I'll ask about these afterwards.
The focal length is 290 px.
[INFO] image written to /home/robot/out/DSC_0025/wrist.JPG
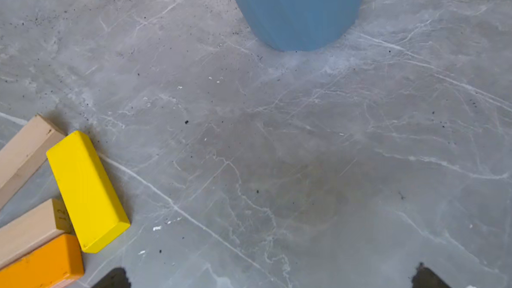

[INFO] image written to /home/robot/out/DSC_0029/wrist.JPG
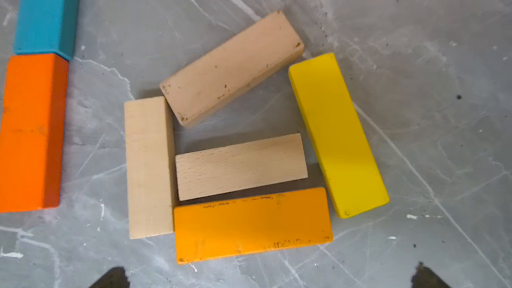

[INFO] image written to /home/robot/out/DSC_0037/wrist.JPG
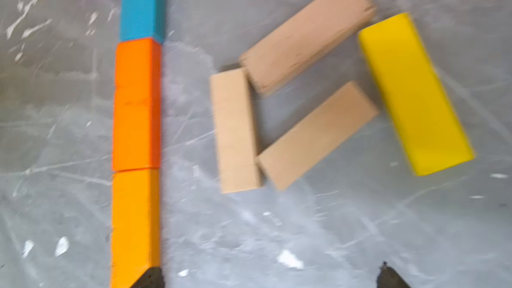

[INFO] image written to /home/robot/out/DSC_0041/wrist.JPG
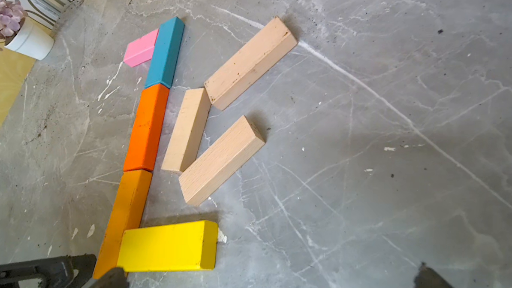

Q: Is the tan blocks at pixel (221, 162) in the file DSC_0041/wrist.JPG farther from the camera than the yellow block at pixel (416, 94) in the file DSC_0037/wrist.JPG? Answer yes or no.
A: Yes
